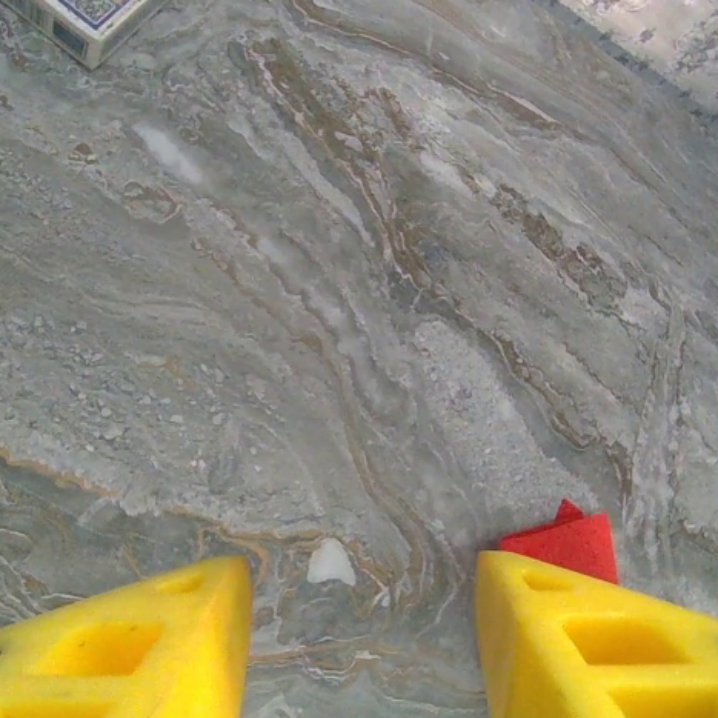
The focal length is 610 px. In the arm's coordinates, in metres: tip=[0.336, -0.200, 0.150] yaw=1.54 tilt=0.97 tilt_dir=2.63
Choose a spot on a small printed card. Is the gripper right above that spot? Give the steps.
Small printed card: pixel (83, 14)
Going straight down, the gripper lands at: (138, 592)
Gap right in the picture ≈ -0.053 m
Gap up in the picture ≈ 0.204 m
Picture right, in the arm's axes = (cos(yaw), sin(yaw)) = (cos(1.54), sin(1.54)) = (0.031, 1.000)
Picture up, in the arm's axes = (-sin(yaw), cos(yaw)) = (-1.000, 0.031)
Move = gap right × picture right + gap up × picture up = -0.053 × (0.031, 1.000) + 0.204 × (-1.000, 0.031) = (-0.206, -0.047) m
New position = tip + move = (0.336, -0.200) + (-0.206, -0.047) = (0.130, -0.247) m
Distance to move = √((-0.206)² + (-0.047)²) = 0.211 m
Lined up (within 0.02 m)? 0.211 ≥ 0.02, so no
